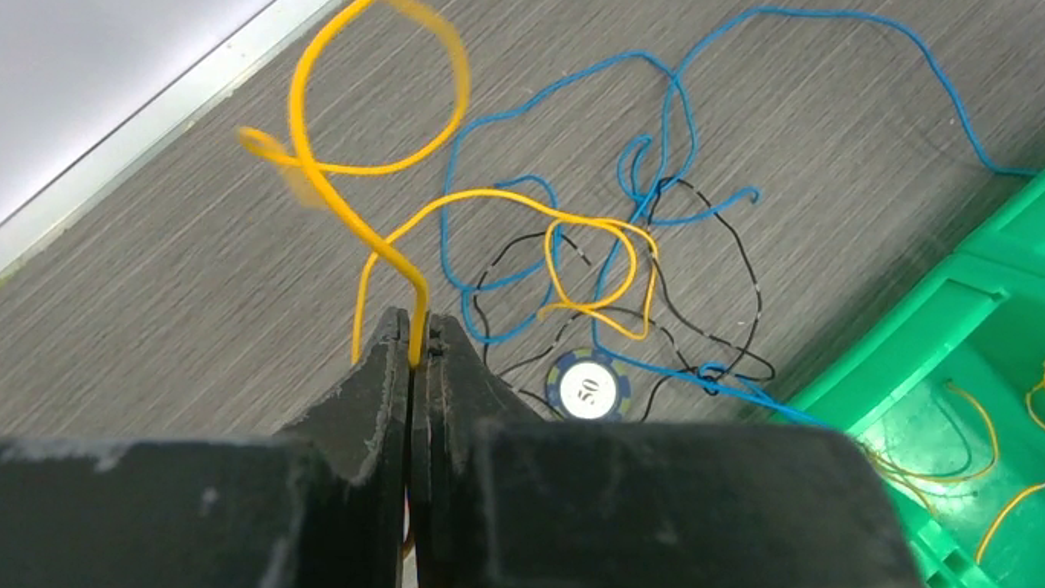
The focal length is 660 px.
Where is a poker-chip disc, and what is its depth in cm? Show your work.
Location: (590, 390)
Opposite edges: (546, 384), (630, 384)
Size in the image = 630 - 546 = 84 px
Physical size ~ 4.0 cm
Distance from the camera = focal length * physical size / size in the image = 660 * 4.0 / 84 = 31.4 cm
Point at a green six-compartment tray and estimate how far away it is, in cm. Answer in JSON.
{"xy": [986, 318], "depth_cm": 27.2}
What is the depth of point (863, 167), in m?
0.332
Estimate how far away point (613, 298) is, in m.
0.323
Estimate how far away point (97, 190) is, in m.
0.348
